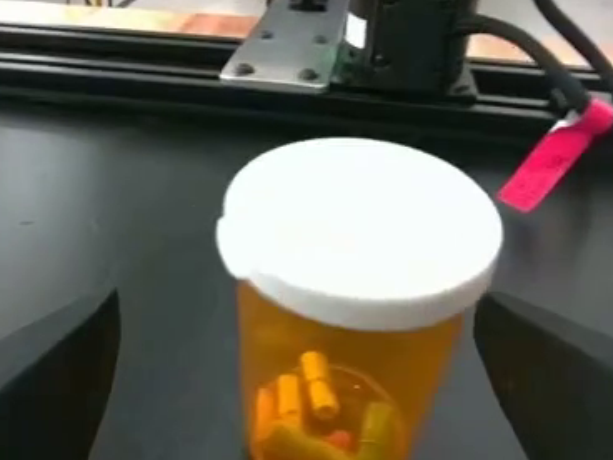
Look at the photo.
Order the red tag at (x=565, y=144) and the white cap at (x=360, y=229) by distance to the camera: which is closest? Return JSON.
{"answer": "white cap"}
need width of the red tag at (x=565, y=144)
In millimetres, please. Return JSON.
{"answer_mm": 14}
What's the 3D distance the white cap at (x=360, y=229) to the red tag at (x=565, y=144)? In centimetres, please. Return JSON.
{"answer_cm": 14.6}
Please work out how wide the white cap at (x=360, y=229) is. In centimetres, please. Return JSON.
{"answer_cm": 4.3}
